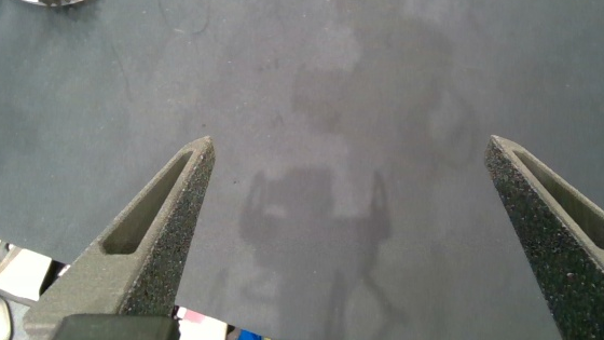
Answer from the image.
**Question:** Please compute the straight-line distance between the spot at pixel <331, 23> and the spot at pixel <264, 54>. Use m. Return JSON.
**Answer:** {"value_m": 0.066}

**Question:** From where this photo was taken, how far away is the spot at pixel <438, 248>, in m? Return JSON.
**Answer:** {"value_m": 0.317}

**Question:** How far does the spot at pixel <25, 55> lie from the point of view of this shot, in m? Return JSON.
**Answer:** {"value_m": 0.310}

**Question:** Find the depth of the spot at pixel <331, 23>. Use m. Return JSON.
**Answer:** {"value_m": 0.310}

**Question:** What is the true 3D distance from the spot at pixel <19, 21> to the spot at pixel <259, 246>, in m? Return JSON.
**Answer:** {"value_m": 0.285}

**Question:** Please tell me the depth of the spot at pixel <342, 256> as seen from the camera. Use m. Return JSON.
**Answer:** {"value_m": 0.317}

